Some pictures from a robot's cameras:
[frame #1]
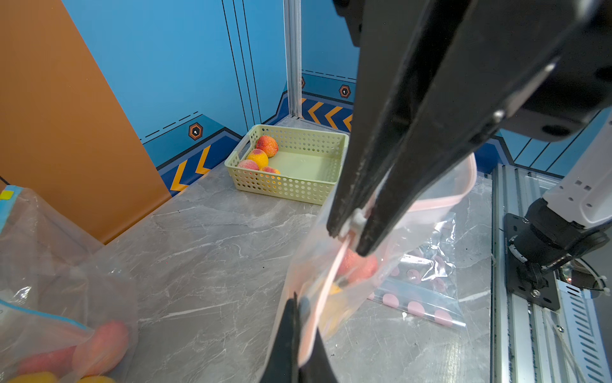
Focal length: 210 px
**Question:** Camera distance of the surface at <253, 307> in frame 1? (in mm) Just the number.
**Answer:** 380

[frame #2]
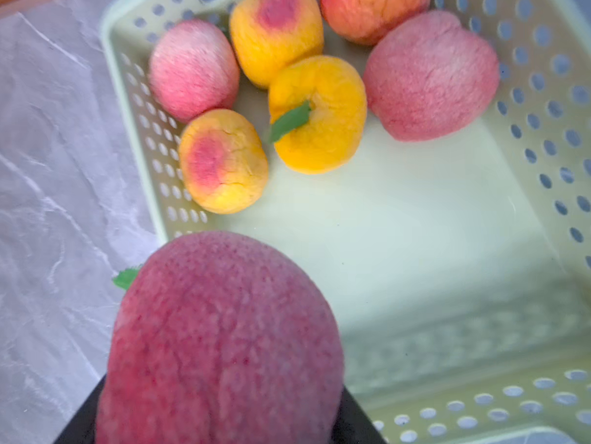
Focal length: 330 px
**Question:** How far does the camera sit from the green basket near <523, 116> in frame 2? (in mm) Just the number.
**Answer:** 213

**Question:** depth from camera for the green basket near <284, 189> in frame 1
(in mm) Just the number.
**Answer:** 534

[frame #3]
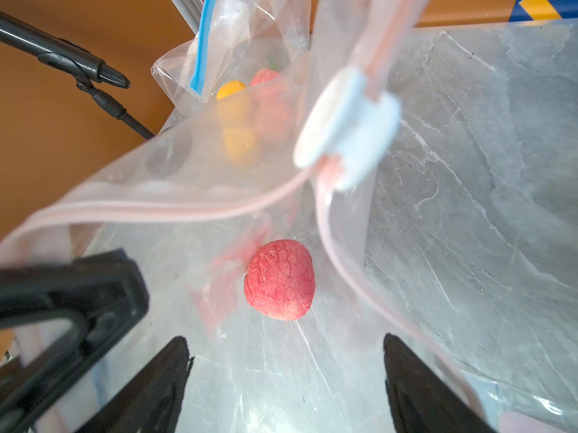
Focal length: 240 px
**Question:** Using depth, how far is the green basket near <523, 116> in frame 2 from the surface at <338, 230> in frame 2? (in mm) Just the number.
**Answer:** 117

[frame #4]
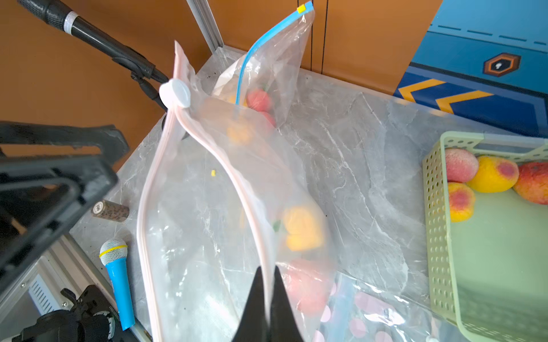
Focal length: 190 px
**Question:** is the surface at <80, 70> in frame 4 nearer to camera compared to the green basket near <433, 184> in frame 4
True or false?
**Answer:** False.

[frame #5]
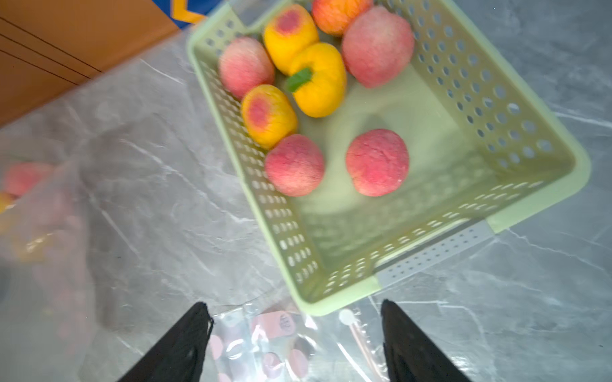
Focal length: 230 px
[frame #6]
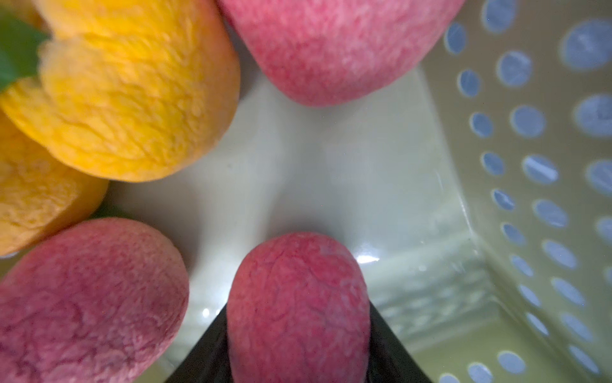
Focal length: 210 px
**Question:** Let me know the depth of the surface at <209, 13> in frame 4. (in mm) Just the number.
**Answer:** 627

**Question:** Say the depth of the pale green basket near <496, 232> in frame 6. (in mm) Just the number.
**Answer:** 95

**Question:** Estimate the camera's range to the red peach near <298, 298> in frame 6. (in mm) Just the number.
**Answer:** 68

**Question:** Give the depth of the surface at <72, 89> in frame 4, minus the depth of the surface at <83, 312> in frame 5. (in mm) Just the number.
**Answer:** 85

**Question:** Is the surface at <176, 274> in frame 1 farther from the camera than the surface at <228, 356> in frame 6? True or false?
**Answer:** True.

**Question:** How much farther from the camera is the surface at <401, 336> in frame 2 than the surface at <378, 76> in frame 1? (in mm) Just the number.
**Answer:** 172

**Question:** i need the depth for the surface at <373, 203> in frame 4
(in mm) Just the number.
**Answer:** 402

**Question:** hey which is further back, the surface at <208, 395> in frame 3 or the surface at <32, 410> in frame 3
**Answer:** surface at <208, 395> in frame 3

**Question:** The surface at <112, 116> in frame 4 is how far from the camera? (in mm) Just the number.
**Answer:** 531

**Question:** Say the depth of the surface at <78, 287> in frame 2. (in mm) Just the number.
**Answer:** 261

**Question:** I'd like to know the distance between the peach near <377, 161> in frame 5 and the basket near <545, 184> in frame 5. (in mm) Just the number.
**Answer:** 103

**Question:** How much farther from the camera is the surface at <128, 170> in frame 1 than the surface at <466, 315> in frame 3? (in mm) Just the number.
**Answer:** 258

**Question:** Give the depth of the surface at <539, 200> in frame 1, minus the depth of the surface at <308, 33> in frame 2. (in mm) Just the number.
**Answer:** 156

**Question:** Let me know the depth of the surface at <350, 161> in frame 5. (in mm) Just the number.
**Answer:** 217

